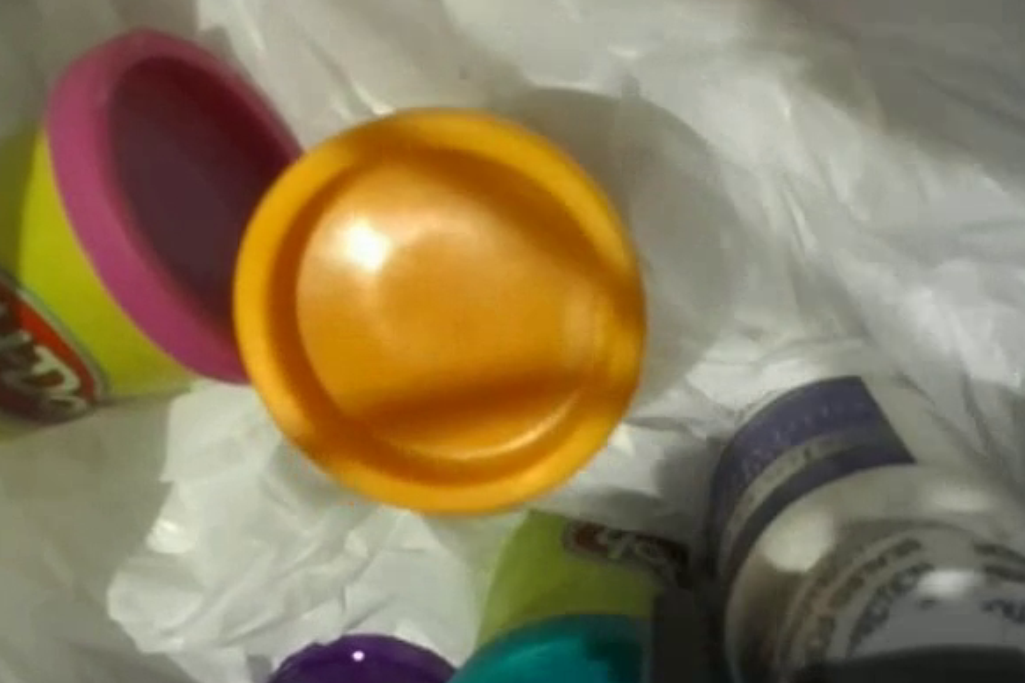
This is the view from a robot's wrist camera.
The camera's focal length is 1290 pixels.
1. What width must the gripper clear to close on the lid at x=441, y=317 (mm)?
Roughly 49 mm.
2. The lid at x=441, y=317 — depth (mm)?
Roughly 160 mm.
